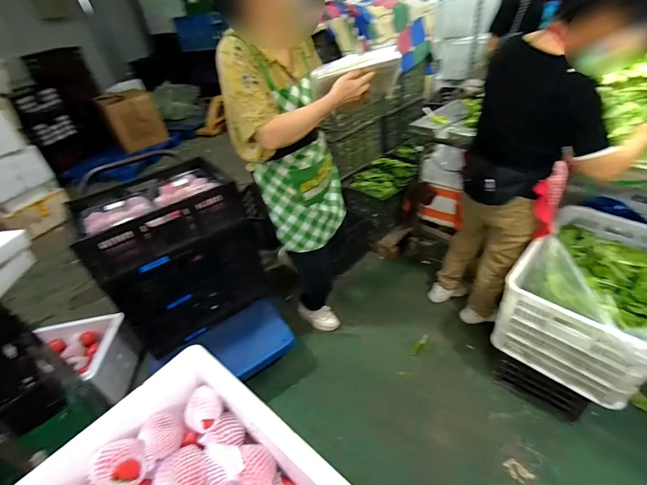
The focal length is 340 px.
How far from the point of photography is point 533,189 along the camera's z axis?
109.4 cm

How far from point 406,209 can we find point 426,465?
1.263m

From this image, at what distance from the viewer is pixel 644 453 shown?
109.7cm

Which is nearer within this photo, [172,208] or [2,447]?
[2,447]

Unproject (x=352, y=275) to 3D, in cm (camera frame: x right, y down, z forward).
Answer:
(16.3, 18.6, 189.3)

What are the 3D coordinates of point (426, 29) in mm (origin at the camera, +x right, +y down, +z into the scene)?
(670, -1390, 2162)

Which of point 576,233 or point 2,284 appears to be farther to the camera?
point 576,233

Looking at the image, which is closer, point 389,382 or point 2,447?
point 2,447

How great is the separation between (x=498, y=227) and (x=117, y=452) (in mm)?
1317

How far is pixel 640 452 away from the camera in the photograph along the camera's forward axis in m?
1.102

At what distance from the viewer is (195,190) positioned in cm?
147.4

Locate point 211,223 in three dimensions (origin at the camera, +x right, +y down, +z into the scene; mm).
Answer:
(-467, -80, 1431)

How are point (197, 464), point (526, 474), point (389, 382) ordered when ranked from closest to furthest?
point (197, 464)
point (526, 474)
point (389, 382)

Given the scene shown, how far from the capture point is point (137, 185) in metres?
1.494

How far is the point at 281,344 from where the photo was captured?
152.3cm

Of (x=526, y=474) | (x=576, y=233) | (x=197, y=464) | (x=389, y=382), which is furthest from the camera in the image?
(x=389, y=382)

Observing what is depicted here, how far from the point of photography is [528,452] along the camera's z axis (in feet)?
3.844

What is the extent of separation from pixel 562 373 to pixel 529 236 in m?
0.477

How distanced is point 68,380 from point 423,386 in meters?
1.357

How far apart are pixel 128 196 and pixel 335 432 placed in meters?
1.295

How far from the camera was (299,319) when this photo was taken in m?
1.855

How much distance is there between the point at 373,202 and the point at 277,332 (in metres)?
0.974

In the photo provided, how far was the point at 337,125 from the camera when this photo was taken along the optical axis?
6.602 feet
